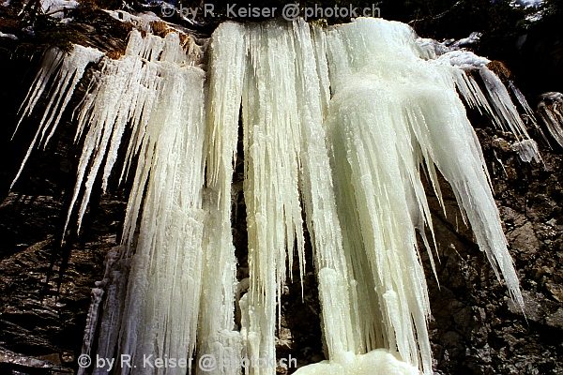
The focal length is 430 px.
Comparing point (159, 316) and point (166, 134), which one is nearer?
point (159, 316)

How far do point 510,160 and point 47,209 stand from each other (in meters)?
4.81

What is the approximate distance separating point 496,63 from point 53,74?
498 cm

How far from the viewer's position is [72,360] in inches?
145

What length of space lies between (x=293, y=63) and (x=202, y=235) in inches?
88.9

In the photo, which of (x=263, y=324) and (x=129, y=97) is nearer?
(x=263, y=324)

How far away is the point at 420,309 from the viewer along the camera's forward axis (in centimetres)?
351

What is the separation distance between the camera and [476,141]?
448 centimetres

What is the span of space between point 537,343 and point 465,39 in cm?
395

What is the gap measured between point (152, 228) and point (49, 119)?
1483 millimetres

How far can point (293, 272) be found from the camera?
176 inches

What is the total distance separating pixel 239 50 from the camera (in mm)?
5027

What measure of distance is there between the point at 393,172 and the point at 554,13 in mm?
3248

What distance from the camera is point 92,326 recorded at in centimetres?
356

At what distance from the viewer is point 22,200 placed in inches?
156

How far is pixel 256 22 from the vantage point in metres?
5.23

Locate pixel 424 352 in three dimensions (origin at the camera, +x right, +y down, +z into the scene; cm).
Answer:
(115, 132, 347)

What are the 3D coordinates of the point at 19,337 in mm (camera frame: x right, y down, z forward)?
(-2221, 1267, 3668)

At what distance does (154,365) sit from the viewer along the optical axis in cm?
335

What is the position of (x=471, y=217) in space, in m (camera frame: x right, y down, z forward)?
(1.74, 0.28, 3.96)
